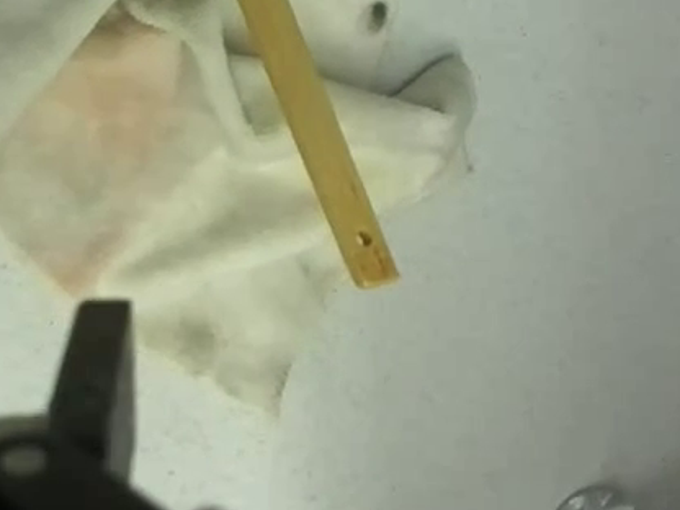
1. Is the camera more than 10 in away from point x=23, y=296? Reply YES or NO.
YES.
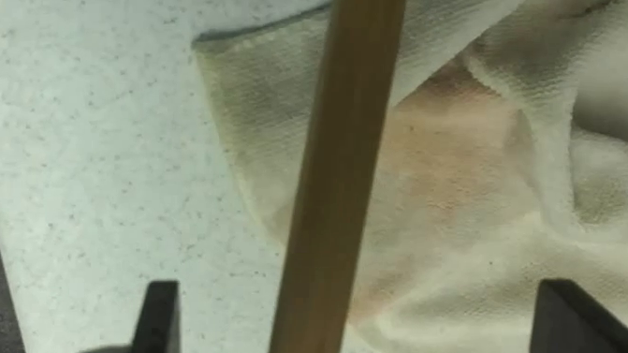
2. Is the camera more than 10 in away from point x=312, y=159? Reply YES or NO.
NO.
